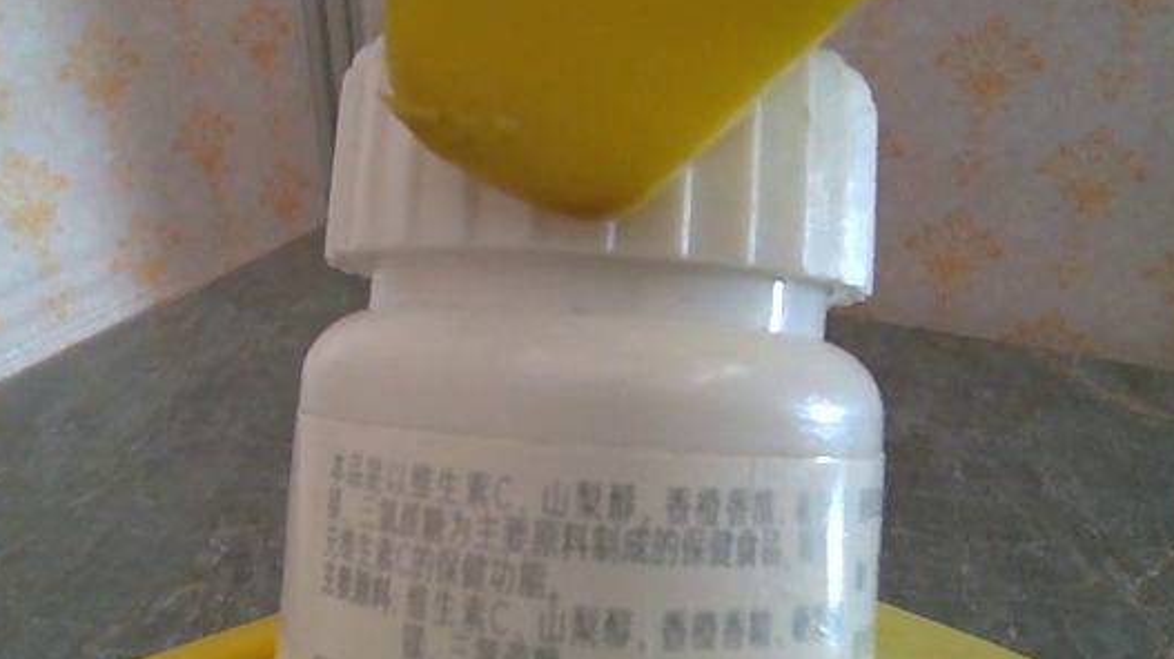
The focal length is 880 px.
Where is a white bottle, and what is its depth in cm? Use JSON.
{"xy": [587, 506], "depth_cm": 5.0}
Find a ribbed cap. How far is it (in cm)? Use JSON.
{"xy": [774, 201], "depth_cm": 5.7}
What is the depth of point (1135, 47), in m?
0.504
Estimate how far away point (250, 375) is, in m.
0.512
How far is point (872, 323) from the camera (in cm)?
56.7
